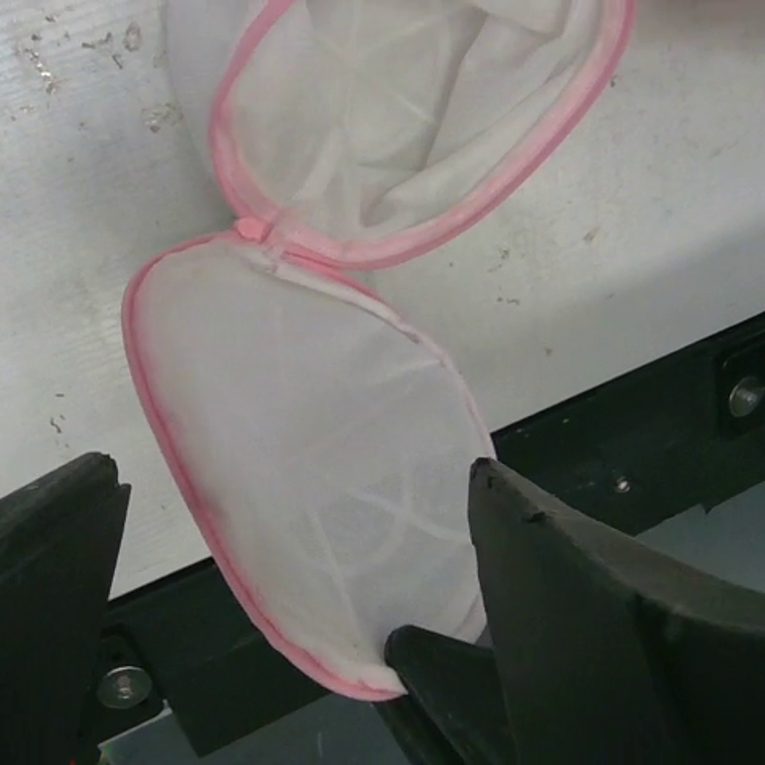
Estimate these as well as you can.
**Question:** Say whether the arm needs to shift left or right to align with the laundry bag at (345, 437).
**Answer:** Right.

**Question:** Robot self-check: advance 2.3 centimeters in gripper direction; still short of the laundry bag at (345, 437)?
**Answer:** Yes.

